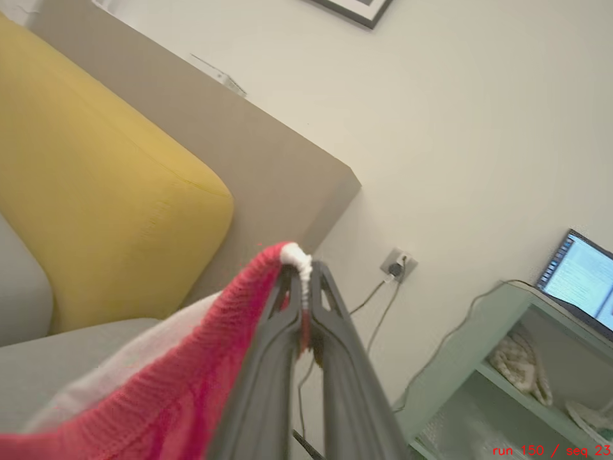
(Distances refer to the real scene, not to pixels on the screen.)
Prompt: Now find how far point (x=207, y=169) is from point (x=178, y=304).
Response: 15.8 inches

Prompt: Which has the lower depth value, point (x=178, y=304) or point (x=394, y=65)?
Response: point (x=178, y=304)

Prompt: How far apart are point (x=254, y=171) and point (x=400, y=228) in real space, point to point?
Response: 19.8 inches

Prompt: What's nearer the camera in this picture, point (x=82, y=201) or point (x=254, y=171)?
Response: point (x=82, y=201)

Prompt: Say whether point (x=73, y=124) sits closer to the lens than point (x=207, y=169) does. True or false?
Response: true

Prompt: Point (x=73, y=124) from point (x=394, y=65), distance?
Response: 38.3 inches

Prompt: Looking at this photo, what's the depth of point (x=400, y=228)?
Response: 40.6 inches

